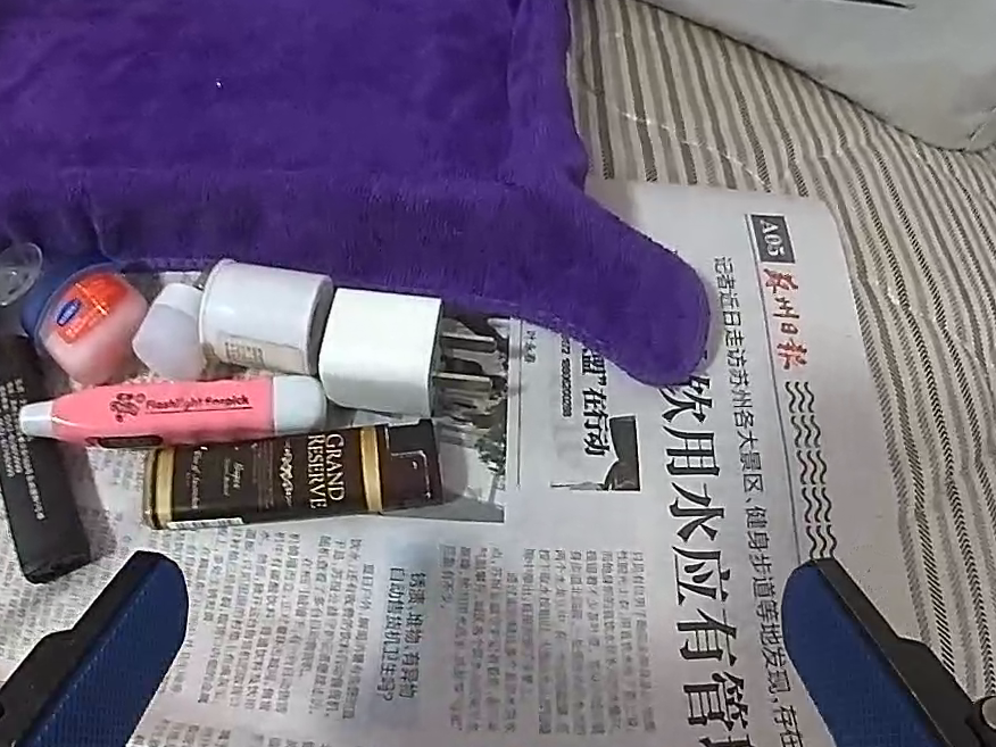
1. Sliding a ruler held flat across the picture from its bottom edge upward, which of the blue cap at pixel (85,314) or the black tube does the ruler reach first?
the black tube
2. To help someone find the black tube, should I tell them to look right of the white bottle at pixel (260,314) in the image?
no
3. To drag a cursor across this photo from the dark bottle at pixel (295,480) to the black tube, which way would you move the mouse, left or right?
left
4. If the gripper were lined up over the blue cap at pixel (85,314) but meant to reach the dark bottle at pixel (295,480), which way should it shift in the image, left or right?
right
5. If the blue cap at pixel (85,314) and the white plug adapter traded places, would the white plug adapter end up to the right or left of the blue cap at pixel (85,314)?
left
